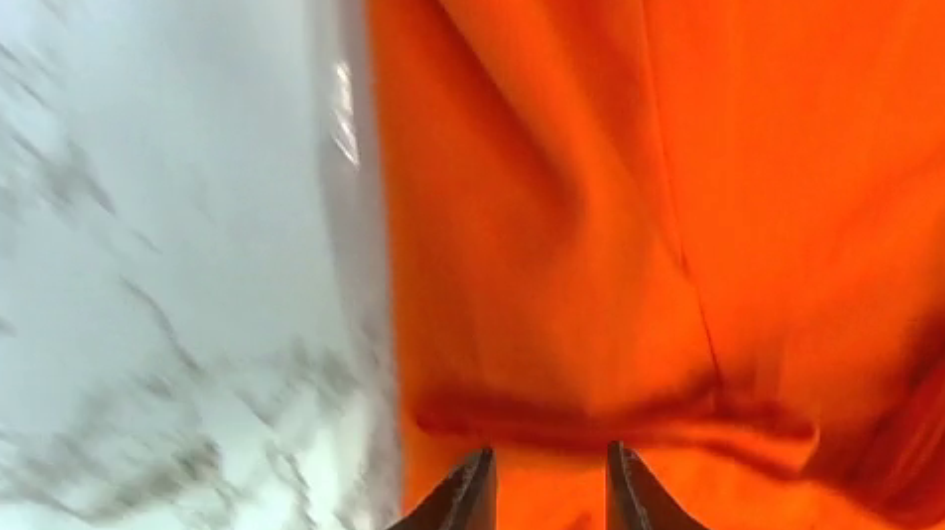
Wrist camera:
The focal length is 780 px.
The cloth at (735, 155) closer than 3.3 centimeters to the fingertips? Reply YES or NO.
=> NO
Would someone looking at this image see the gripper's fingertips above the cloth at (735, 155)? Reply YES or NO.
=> NO
